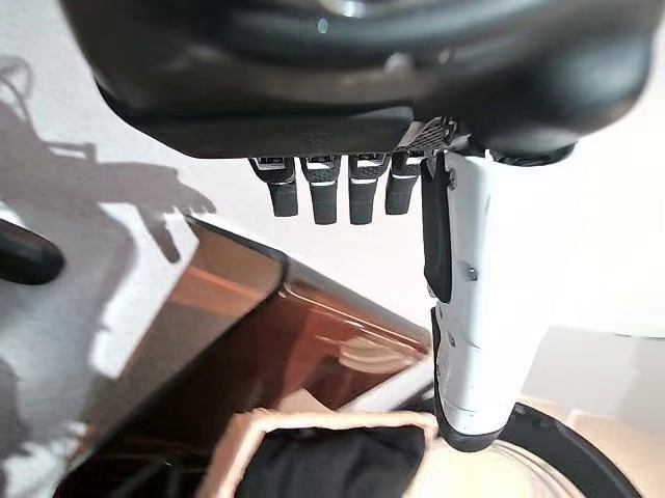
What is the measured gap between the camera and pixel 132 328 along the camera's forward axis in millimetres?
514

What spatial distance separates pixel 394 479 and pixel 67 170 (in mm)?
542

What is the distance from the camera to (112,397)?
0.503 metres

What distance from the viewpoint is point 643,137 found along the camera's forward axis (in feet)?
3.392

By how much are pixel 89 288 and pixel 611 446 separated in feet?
3.469

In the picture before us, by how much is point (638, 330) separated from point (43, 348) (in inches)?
68.49

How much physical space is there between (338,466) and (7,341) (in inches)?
17.81

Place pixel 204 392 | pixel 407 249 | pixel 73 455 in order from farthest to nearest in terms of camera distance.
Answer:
pixel 407 249, pixel 73 455, pixel 204 392

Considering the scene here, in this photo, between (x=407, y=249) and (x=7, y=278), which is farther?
(x=407, y=249)

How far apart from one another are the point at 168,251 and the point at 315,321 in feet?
1.142

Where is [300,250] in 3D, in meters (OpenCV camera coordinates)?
(-0.089, 0.017, 0.714)

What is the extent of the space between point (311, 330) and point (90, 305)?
1.190 feet

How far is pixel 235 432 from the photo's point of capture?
244mm

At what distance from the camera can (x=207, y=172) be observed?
0.578 metres

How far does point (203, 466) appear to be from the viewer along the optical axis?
10.98 inches

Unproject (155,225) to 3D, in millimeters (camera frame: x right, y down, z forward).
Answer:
(-294, -26, 529)

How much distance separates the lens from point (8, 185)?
418 millimetres

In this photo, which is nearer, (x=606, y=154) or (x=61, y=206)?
(x=61, y=206)

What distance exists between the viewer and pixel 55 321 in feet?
1.488

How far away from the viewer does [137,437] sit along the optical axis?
386 millimetres

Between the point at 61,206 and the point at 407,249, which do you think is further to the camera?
the point at 407,249

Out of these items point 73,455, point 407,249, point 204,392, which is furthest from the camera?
point 407,249

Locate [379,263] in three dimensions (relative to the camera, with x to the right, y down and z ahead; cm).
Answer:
(9.8, 5.4, 88.1)
